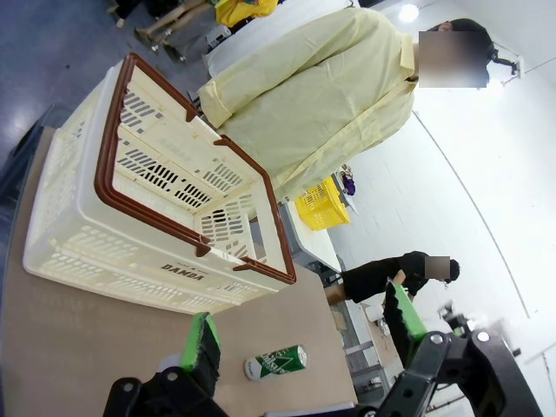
Of the spot at pixel column 135, row 162 and the basket at column 156, row 192, the one sitting further away is the basket at column 156, row 192.
The estimated distance from the spot at pixel column 32, row 46 to the basket at column 156, row 192 is 183.0 centimeters.
As the crow flies, the can at column 275, row 361 to the spot at pixel column 109, row 236 is 43.9 centimeters.
The distance between the camera and the can at column 275, row 361 comes out to 59.5 centimeters.
The spot at pixel column 43, row 262 and the spot at pixel column 412, row 211 are 454.5 centimeters apart.
